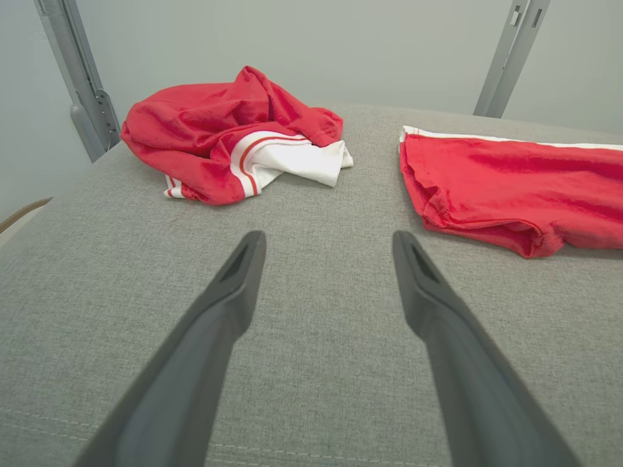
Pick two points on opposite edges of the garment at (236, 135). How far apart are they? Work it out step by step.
Physical size ≈ 23.9 cm
Endpoints: (133, 152), (341, 118)
Apparent size = √((341 − 133)² + (152 − 118)²) = 211 px
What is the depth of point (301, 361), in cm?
19.6
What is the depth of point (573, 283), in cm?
23.7
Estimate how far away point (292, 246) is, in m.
0.251
